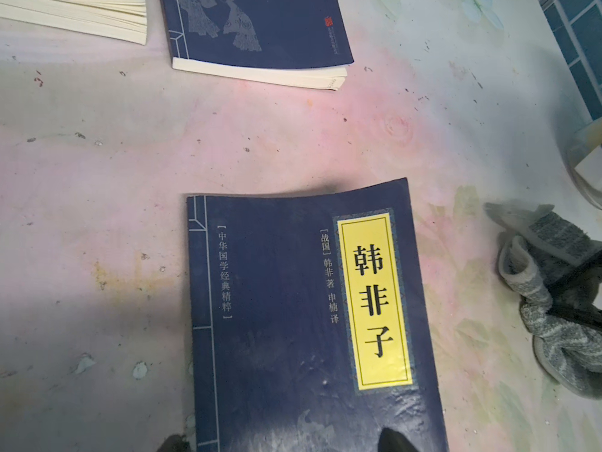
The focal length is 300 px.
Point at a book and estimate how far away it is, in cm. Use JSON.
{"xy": [313, 368], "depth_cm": 16.0}
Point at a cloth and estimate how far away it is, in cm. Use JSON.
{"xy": [582, 357], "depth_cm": 25.0}
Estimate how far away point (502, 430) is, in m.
0.220
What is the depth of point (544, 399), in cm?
24.8
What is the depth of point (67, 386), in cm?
12.9
